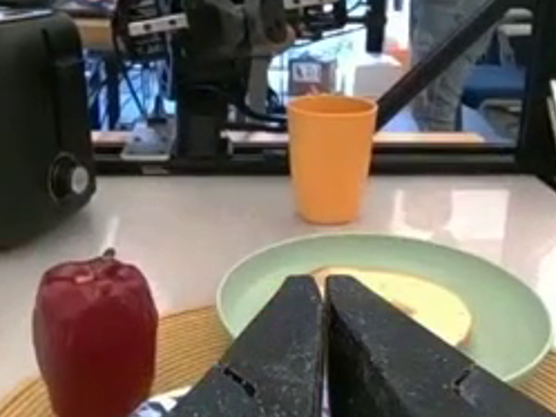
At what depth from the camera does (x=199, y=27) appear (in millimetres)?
577

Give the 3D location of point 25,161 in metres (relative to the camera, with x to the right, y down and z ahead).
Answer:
(-0.194, -0.036, 0.548)

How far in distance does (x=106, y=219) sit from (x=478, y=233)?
13.00 inches

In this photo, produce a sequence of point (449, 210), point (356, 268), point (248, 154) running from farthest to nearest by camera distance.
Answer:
point (248, 154) > point (449, 210) > point (356, 268)

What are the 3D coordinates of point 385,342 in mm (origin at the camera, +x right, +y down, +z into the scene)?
(12, 15, 82)

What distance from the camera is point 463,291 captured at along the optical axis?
19.20 inches

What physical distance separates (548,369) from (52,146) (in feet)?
1.285

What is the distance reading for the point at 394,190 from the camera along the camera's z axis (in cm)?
74.7

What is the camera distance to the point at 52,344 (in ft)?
1.141

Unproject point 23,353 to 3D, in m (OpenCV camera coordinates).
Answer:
(-0.156, 0.089, 0.441)

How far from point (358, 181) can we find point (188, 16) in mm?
204

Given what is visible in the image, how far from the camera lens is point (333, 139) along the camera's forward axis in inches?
24.19

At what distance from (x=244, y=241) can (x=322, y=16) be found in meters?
0.200

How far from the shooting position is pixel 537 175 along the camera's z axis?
31.39 inches

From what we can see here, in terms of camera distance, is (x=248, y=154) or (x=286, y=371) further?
(x=248, y=154)

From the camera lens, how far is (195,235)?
2.023 ft

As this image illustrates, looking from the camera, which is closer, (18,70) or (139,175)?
(18,70)

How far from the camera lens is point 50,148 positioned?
0.569 meters

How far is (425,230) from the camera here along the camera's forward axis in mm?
645

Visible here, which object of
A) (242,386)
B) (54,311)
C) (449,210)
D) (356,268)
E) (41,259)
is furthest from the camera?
(449,210)

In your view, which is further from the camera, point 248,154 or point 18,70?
point 248,154

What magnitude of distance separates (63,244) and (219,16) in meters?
0.225

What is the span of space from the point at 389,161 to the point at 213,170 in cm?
19.3
